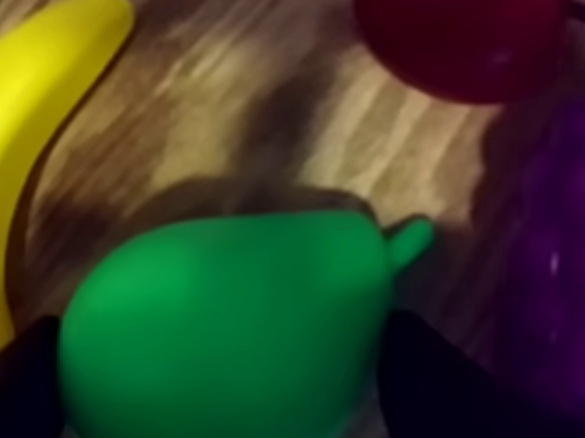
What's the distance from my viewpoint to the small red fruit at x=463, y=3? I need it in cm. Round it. Its depth is about 10 cm.
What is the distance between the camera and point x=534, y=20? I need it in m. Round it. The camera is 0.10 m from point x=534, y=20.
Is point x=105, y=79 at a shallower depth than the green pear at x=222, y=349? Nope
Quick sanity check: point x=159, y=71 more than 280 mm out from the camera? Nope
